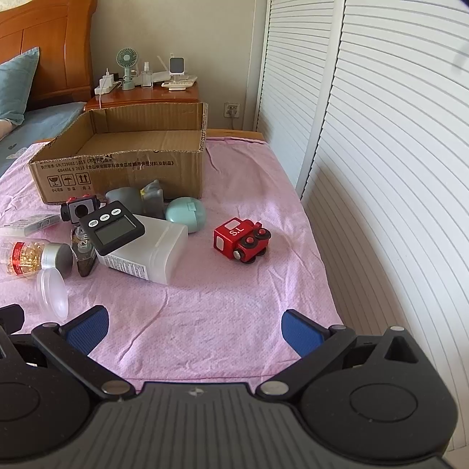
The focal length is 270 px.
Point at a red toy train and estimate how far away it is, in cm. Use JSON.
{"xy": [241, 240], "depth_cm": 28.9}
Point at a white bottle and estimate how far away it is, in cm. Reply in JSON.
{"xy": [151, 258], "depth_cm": 25.5}
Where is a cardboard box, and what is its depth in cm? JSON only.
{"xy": [141, 153], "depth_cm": 31.7}
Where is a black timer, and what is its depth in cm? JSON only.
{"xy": [111, 227], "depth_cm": 26.5}
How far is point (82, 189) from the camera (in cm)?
35.7
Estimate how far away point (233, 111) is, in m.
1.363
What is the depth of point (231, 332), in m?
0.242
